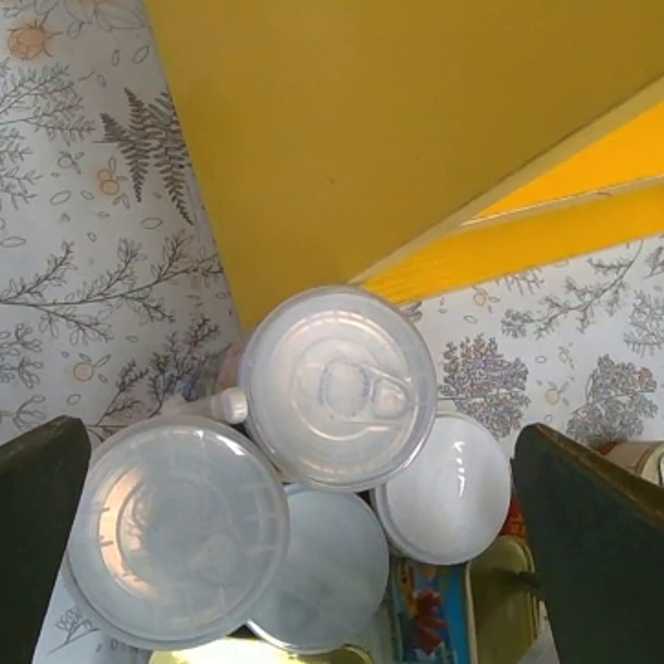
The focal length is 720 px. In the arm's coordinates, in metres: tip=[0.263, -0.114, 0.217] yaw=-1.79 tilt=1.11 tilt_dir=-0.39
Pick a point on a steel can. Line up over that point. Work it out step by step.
Steel can: at (464, 620)
Going straight down, the gripper lands at: (221, 453)
Gap right in the picture ≈ 0.130 m
Gap up in the picture ≈ -0.067 m
Picture right, in the arm's axes = (cos(yaw), sin(yaw)) = (cos(-1.79), sin(-1.79)) = (-0.217, -0.976)
Picture up, in the arm's axes = (-sin(yaw), cos(yaw)) = (0.976, -0.217)
Move = gap right × picture right + gap up × picture up = 0.130 × (-0.217, -0.976) + (-0.067) × (0.976, -0.217) = (-0.094, -0.112) m
New position = tip + move = (0.263, -0.114) + (-0.094, -0.112) = (0.169, -0.226) m
Distance to move = √((-0.094)² + (-0.112)²) = 0.146 m
Already lined up (within 0.02 m)? 0.146 ≥ 0.02, so no
